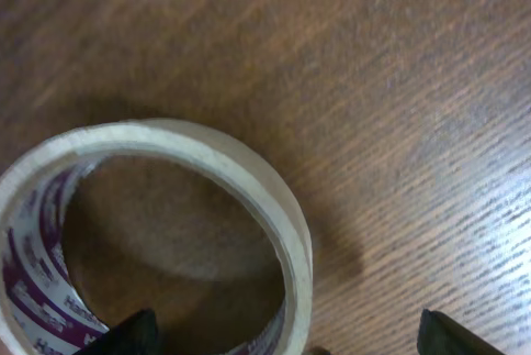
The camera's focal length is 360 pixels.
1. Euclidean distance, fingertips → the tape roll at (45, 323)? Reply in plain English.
The straight-line distance between the gripper tips and the tape roll at (45, 323) is 76 mm.
